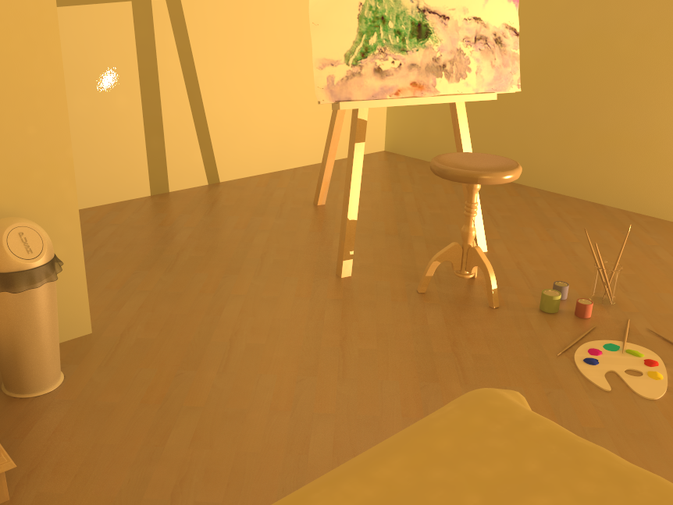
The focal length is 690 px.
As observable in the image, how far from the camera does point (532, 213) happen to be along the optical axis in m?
3.93

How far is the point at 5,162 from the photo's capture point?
208cm

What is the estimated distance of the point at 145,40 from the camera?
375 centimetres

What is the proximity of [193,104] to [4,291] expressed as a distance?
2.37 metres

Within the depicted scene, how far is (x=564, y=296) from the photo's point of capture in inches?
112

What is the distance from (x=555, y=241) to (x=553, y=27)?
1414 mm

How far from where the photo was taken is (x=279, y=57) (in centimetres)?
440

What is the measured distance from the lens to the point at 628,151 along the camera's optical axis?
3950 millimetres

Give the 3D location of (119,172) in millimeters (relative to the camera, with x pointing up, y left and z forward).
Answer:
(452, 1223, 3860)

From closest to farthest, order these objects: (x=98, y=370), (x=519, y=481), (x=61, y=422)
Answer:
1. (x=519, y=481)
2. (x=61, y=422)
3. (x=98, y=370)

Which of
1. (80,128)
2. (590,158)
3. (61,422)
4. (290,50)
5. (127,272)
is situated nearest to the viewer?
(61,422)

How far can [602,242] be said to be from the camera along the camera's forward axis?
3511 mm

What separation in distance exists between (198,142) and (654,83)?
8.47 ft

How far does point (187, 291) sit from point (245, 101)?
6.13ft

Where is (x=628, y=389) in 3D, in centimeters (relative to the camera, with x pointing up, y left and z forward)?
(-43, -92, 222)

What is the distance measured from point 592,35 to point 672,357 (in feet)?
7.27

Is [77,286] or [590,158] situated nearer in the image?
[77,286]

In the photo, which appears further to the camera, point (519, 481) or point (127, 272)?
point (127, 272)

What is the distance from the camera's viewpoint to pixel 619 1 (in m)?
3.80

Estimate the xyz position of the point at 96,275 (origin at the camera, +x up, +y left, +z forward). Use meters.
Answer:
(-0.10, 1.03, 2.93)

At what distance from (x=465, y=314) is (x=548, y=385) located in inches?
20.6

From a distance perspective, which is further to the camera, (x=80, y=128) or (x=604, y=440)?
(x=80, y=128)

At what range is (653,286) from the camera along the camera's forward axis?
3.00m
